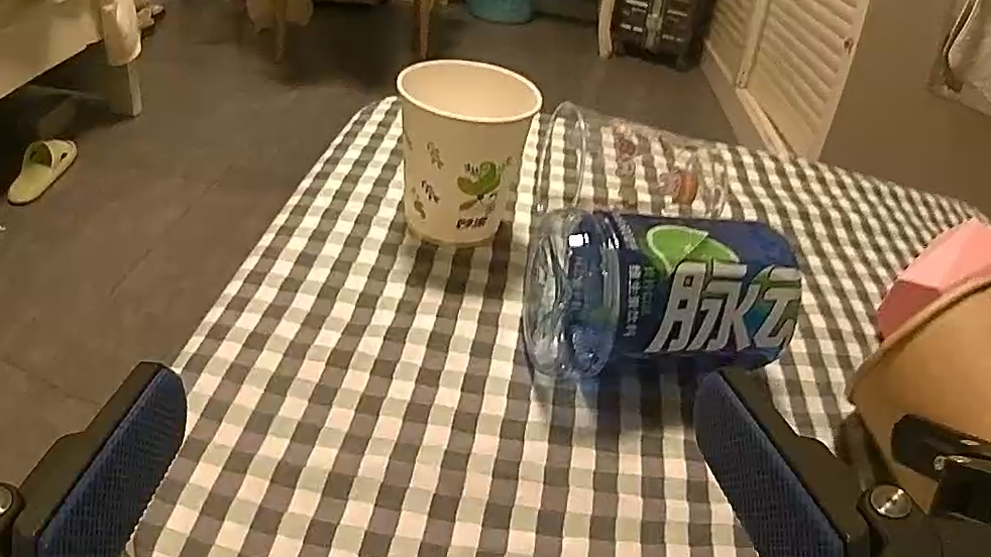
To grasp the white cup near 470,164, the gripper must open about 5.6 cm.
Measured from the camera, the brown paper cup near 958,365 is 15.5 cm away.
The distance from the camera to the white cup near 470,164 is 29.2 cm.
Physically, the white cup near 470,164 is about 9.7 cm in length.
